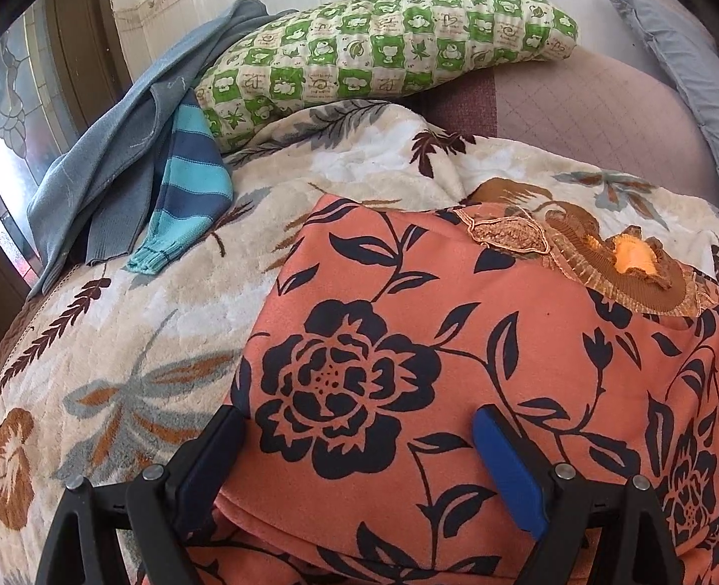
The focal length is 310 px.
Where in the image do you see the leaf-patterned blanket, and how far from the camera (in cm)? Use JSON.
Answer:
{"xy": [107, 339], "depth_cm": 17.7}

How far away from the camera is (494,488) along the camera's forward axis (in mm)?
84

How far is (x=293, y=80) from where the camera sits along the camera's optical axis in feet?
0.948

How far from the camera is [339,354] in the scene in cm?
12.6

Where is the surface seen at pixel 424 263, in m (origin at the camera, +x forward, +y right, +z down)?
(0.156, 0.034, -0.016)

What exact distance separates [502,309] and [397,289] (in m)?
0.051

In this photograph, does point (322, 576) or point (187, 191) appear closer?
point (322, 576)

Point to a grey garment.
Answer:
(107, 149)

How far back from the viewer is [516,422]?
99 millimetres

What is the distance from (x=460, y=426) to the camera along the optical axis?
0.104 meters

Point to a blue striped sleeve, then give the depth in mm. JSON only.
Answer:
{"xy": [187, 185], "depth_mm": 285}

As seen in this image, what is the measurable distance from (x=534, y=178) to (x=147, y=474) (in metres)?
0.375

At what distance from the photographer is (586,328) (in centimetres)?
11.5

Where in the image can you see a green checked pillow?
(381, 45)

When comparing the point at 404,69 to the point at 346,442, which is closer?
the point at 346,442

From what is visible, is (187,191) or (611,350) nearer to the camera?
(611,350)

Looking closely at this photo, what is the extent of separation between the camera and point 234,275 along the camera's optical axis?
0.660 feet

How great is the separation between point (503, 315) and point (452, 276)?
33 millimetres

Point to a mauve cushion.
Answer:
(597, 109)

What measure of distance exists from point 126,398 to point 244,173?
0.265 meters

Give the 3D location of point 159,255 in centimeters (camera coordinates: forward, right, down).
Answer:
(22.4, -17.2, -3.6)

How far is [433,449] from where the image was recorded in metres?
0.099
